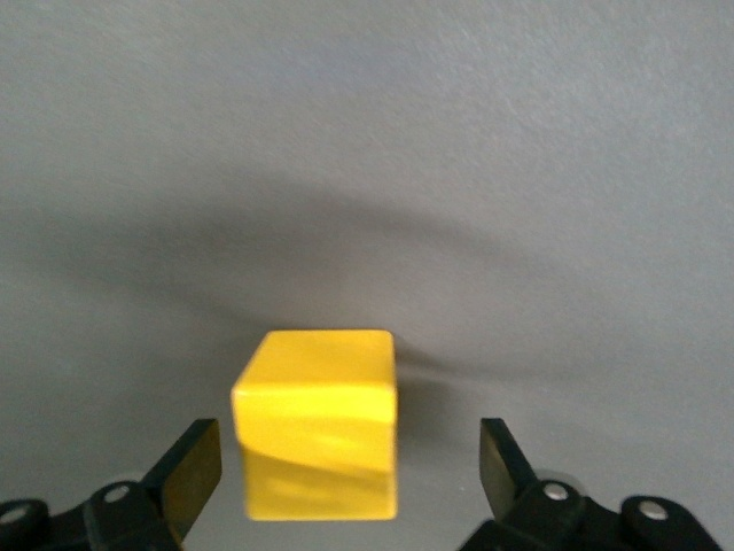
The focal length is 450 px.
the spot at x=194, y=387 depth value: 187 millimetres.
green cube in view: N.
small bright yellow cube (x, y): x=320, y=436
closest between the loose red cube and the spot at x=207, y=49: Loose red cube not found.
